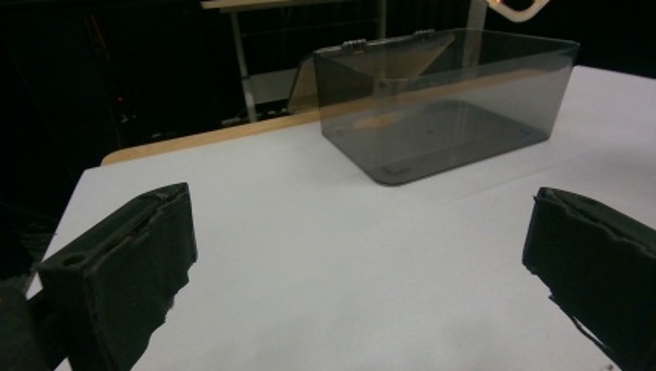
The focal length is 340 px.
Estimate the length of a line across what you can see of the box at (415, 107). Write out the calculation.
Real span ≈ 25.5 cm
Edges: (321, 120), (565, 87)
Apparent span = sqrt((565 - 321)^2 + (120 - 87)^2) = 246 px
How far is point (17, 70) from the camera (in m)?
1.213
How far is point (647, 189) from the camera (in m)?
0.285
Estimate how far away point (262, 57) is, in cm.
175.6
